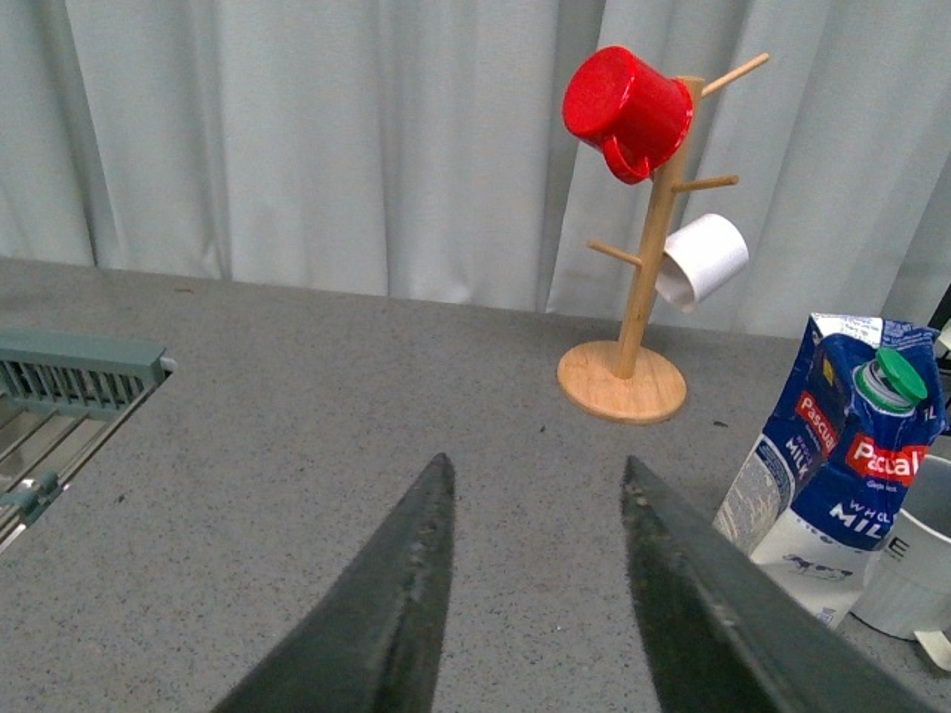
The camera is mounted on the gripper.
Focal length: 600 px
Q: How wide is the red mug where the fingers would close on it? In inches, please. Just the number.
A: 3
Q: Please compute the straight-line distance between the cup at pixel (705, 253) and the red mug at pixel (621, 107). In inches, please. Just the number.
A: 7
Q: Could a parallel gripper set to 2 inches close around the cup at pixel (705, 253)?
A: nope
